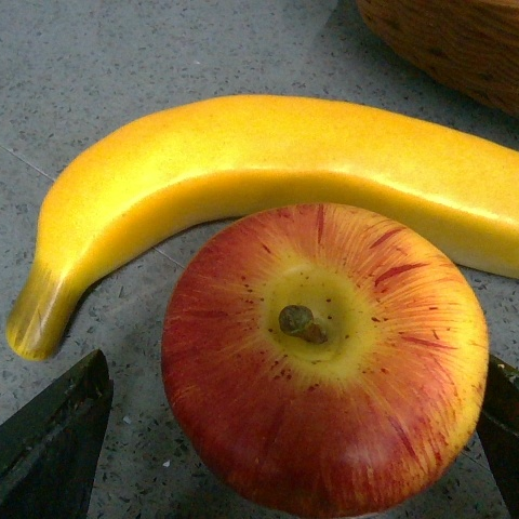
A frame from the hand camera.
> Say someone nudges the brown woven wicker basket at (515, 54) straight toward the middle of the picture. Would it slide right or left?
left
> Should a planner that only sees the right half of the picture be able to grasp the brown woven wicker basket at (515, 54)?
yes
